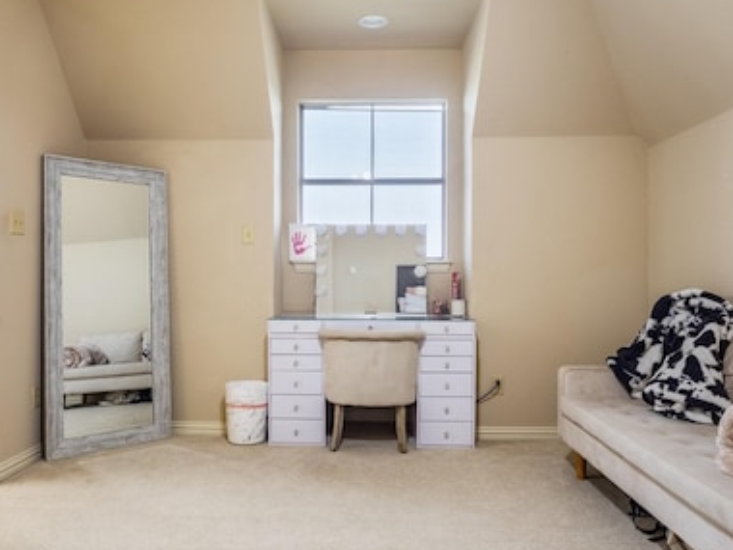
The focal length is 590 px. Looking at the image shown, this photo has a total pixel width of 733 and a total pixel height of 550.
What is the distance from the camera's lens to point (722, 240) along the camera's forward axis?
3126 mm

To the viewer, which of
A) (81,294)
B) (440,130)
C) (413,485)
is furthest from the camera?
(440,130)

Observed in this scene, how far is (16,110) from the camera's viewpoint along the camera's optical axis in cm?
316

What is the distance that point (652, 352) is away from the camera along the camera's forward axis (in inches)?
116

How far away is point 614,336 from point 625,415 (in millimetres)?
1394

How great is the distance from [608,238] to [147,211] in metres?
3.03

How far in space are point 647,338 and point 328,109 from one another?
8.83 ft

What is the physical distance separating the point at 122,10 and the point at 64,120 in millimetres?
782

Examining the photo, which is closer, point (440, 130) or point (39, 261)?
point (39, 261)

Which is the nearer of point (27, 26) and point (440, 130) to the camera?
point (27, 26)

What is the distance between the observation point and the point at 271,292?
3971 mm

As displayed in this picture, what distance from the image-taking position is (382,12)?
12.3 ft

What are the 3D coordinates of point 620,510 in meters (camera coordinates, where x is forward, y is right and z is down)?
(2.63, 1.12, 1.04)

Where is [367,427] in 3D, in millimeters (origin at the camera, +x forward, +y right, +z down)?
(4012, 4, 1040)

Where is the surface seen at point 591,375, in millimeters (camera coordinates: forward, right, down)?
(3043, 1142, 514)

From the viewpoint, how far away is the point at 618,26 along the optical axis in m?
3.35

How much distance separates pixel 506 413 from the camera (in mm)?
3924

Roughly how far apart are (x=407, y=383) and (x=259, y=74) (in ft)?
6.89

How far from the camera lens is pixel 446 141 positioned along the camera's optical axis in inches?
173

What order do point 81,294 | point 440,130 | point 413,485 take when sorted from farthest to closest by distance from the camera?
point 440,130 > point 81,294 > point 413,485

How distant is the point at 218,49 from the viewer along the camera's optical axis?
3607 millimetres

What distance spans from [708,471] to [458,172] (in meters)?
2.87
